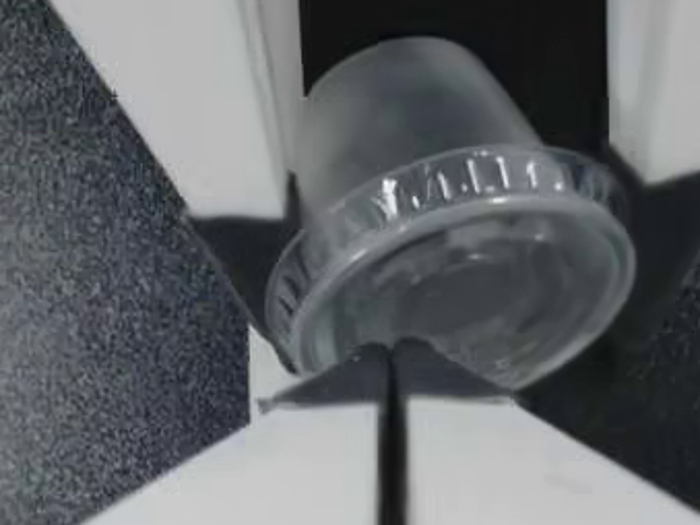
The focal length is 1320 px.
Question: Tell me the distance from the camera to the spot at (137, 67). Report lengths in mm. Number only.
Answer: 115

Question: Tell me the distance from the camera to the spot at (420, 176). Report lengths in mm. Number only.
Answer: 128

Question: Tell me the distance from the camera to the spot at (457, 100). Report lengths in mm. Number only.
Answer: 146

